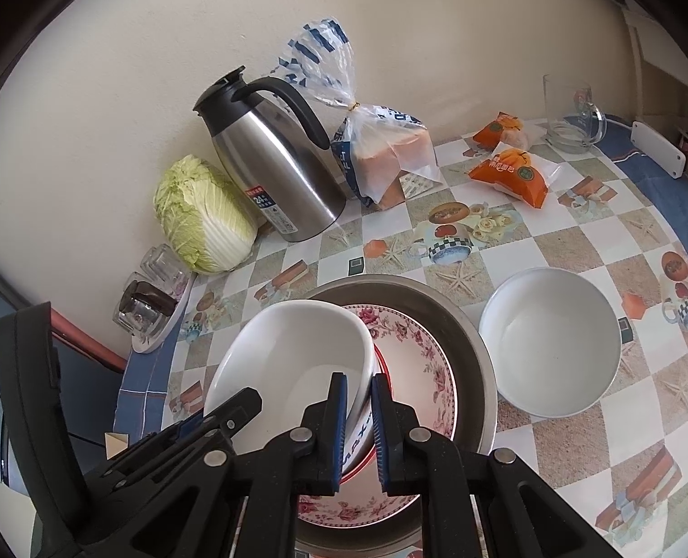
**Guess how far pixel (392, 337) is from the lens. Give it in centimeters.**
21.9 cm.

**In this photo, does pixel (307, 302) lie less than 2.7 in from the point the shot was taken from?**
no

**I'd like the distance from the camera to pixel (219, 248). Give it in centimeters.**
Around 41.1 cm.

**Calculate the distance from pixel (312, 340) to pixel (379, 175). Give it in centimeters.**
I get 22.7 cm.

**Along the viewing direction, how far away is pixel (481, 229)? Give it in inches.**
Roughly 11.3 in from the viewpoint.

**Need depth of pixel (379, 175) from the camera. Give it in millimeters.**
About 319 mm.

